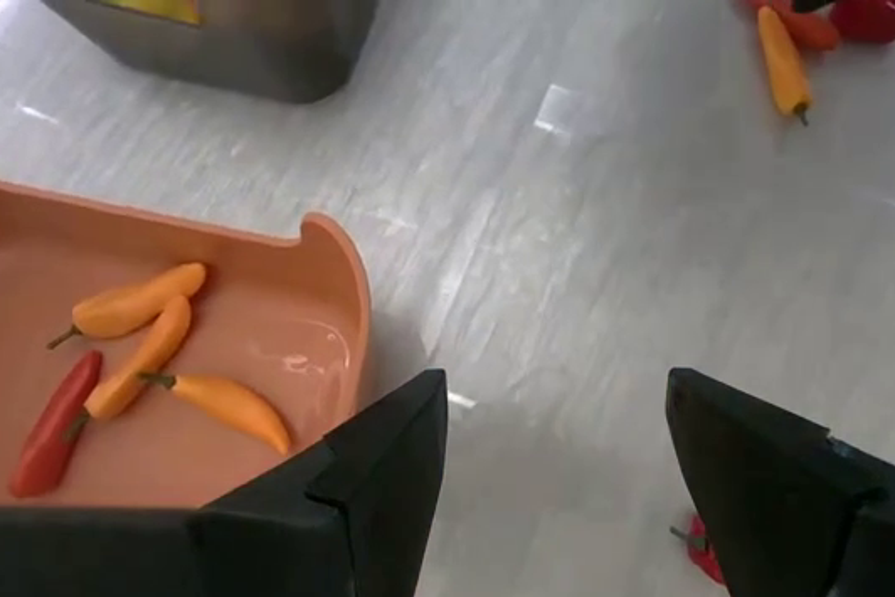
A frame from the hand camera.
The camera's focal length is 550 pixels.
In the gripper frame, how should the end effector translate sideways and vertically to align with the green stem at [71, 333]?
18.8 centimetres left; 2.9 centimetres down
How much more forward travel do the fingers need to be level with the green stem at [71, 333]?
10.5 centimetres
